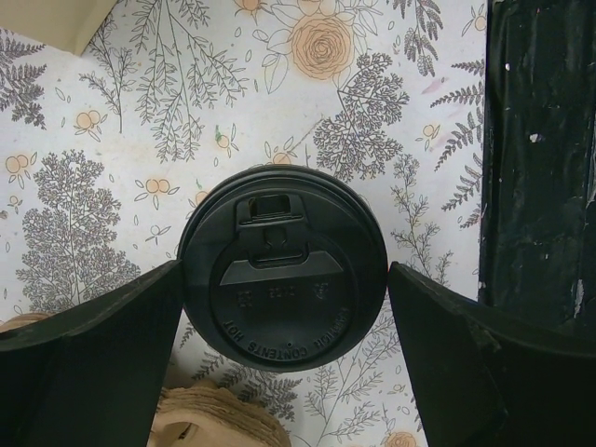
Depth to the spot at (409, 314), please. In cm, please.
12.4 cm
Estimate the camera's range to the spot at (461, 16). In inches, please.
9.1 in
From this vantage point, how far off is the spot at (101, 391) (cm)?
8.3 cm
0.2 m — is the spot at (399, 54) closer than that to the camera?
no
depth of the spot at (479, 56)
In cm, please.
23.7 cm
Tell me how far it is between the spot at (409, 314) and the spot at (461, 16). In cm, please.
20.9 cm
